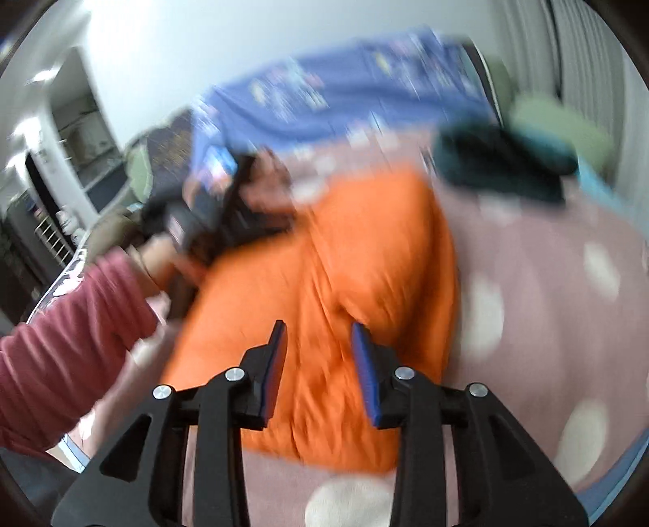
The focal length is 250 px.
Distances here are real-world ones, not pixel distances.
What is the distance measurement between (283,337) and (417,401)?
64 mm

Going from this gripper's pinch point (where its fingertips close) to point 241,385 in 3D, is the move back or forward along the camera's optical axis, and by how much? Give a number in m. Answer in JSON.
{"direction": "back", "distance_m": 0.057}

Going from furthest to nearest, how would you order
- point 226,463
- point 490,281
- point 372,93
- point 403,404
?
point 372,93, point 490,281, point 403,404, point 226,463

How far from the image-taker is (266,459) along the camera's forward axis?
0.511 feet

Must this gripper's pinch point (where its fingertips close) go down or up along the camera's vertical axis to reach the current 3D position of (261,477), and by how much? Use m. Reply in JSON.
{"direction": "down", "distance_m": 0.131}

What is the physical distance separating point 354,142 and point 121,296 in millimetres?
781

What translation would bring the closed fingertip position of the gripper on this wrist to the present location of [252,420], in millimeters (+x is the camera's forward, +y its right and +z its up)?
(-66, -22, -10)

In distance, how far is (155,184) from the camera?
1.26m

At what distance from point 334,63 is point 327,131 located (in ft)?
1.15

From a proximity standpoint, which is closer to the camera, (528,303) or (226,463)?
(226,463)

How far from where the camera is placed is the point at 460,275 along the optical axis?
21.8cm

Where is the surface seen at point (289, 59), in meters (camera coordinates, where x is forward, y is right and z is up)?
(0.878, -0.149, 0.976)

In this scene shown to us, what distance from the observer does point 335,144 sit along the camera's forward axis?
2.673 feet

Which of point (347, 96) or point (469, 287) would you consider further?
point (347, 96)

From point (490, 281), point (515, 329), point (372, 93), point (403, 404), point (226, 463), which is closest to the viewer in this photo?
point (226, 463)

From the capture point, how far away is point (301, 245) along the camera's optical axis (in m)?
0.22

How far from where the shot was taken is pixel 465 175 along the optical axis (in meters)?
0.30

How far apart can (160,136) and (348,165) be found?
129.0cm

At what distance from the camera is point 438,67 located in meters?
0.75

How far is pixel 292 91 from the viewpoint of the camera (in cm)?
93.7

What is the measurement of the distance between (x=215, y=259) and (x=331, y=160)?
572 mm

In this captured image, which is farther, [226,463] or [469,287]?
[469,287]

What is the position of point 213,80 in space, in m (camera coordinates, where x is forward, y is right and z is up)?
(0.998, -0.593, 1.024)

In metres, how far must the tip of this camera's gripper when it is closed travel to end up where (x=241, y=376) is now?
0.06

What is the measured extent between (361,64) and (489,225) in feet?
3.36

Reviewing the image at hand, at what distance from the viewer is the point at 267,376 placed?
0.260ft

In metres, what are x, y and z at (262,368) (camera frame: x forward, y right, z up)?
(0.082, -0.021, -0.037)
